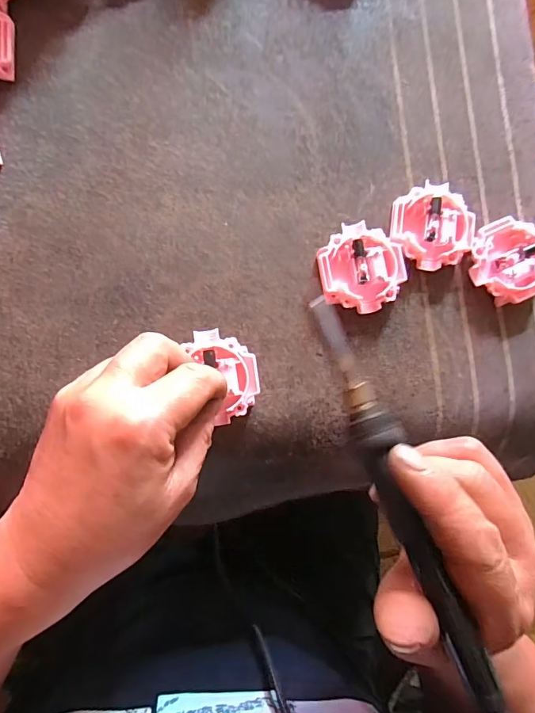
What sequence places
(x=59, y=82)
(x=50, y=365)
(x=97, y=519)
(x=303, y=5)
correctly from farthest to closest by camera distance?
1. (x=303, y=5)
2. (x=59, y=82)
3. (x=50, y=365)
4. (x=97, y=519)

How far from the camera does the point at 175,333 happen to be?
0.270 m

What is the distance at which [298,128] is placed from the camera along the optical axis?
303 mm

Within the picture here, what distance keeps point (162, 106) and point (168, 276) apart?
0.369 ft

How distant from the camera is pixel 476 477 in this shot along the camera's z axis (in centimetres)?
18.6

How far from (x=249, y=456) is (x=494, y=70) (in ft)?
1.037

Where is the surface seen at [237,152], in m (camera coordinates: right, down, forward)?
(-0.021, -0.131, 0.293)

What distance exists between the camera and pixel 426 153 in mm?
315

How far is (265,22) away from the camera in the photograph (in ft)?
1.017

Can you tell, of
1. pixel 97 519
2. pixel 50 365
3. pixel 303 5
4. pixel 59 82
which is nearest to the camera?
pixel 97 519

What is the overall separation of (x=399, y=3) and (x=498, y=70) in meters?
0.083

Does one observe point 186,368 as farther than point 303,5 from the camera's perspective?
No

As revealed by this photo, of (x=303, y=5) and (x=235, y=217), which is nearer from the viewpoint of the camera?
(x=235, y=217)

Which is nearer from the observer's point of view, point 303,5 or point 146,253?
point 146,253

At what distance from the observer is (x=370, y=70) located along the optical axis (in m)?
0.318

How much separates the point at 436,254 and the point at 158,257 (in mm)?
175

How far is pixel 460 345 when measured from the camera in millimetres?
298

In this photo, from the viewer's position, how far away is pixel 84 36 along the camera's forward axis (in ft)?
0.952

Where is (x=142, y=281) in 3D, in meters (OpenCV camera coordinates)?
(-0.078, -0.046, 0.271)

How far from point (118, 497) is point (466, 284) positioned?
0.253 m

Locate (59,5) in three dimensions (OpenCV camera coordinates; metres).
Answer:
(-0.135, -0.225, 0.289)

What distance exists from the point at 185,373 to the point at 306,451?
0.349 ft

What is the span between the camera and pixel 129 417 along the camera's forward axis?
180 mm
